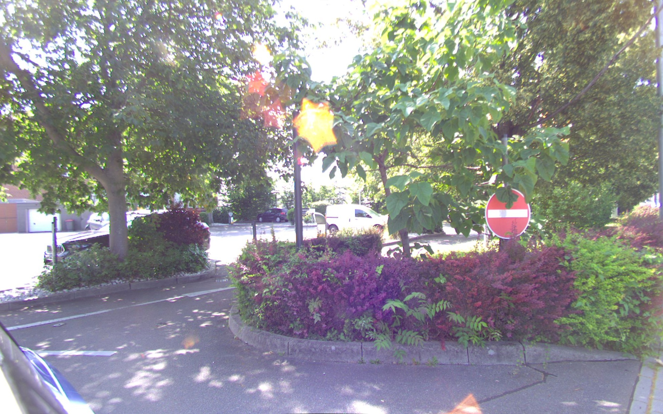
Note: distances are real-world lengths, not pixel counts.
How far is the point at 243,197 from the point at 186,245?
27147 mm

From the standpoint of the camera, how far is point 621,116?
5.82 metres

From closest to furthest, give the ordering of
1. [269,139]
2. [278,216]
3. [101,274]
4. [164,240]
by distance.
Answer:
[269,139] → [101,274] → [164,240] → [278,216]

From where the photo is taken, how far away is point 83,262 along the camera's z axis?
24.0ft

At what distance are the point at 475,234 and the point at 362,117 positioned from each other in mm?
2076

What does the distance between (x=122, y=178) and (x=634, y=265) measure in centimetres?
960

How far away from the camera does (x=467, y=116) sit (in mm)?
3335

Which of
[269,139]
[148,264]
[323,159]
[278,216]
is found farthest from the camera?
[278,216]

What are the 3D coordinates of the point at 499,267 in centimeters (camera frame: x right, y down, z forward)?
(308, 108, 614)

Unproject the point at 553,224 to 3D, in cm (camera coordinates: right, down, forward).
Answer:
(272, 22, 413)

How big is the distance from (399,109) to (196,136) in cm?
519

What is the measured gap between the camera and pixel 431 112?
10.9 feet

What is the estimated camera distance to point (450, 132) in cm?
404

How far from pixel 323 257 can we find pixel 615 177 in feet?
18.8

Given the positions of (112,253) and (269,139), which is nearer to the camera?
(269,139)

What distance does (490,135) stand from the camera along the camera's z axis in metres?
3.81

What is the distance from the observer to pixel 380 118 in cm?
367

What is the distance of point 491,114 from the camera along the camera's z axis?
325 cm

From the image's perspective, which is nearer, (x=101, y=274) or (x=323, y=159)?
(x=323, y=159)

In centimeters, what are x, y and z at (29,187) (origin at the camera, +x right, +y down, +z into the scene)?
(-705, -43, 818)

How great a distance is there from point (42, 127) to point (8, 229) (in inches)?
1327

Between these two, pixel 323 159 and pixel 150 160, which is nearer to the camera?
pixel 323 159

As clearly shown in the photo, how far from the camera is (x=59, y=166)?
8.68 meters
